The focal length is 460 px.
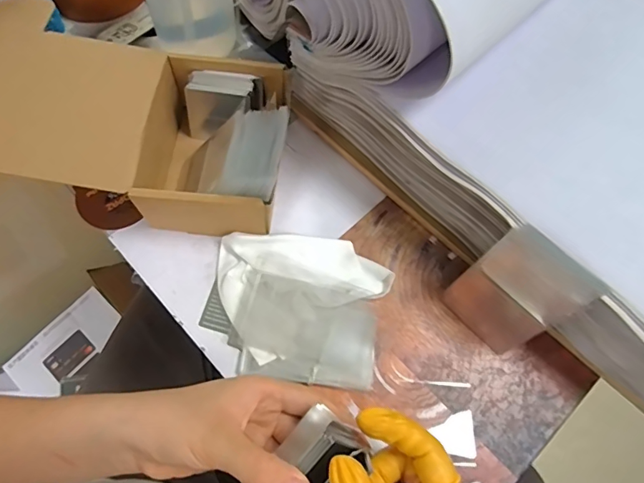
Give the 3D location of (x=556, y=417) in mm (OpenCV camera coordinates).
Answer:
(160, 121, 327)

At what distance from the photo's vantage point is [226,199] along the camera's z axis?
306 mm

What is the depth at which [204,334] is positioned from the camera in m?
0.330

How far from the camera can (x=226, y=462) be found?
24.1 cm

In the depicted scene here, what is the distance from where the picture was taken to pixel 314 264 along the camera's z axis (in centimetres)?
34.3

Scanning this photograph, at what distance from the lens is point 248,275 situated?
33.5 centimetres

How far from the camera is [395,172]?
34.7 cm

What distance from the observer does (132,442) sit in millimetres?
255

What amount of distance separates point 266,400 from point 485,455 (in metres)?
0.152

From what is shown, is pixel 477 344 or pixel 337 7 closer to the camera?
pixel 337 7

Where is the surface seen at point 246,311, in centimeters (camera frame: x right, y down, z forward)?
(-5.5, 5.0, 32.3)

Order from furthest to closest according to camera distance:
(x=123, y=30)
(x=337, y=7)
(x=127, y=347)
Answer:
(x=127, y=347) → (x=123, y=30) → (x=337, y=7)

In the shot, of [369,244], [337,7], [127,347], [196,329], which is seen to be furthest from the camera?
[127,347]

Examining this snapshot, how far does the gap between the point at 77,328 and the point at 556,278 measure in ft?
2.730

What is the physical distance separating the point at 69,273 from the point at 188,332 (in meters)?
0.690

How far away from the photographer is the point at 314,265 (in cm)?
34.3

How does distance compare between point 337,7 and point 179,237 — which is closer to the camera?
point 337,7

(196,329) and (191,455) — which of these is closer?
(191,455)

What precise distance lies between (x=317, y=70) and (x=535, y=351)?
261 millimetres

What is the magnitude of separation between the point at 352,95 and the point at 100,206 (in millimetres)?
219

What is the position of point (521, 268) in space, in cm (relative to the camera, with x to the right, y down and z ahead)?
(12.3, 1.7, 29.6)

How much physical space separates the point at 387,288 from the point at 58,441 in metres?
0.239

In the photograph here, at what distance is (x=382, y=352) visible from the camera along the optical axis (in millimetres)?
333
